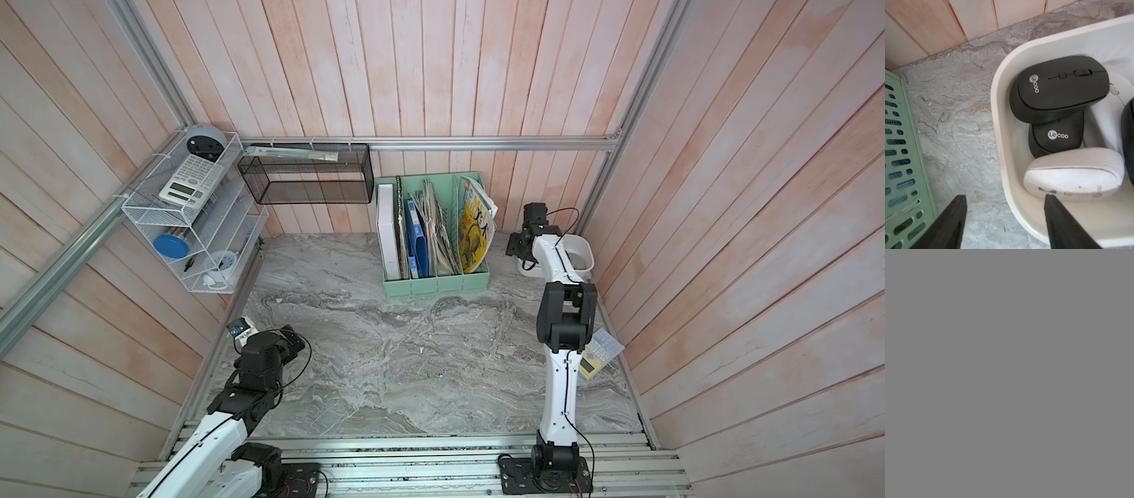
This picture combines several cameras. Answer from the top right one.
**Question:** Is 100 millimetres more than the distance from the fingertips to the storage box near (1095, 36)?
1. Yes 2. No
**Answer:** 2

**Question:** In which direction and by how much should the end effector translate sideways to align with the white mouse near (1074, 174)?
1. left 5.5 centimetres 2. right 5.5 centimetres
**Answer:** 2

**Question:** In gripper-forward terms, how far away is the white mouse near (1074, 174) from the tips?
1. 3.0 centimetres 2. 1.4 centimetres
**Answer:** 1

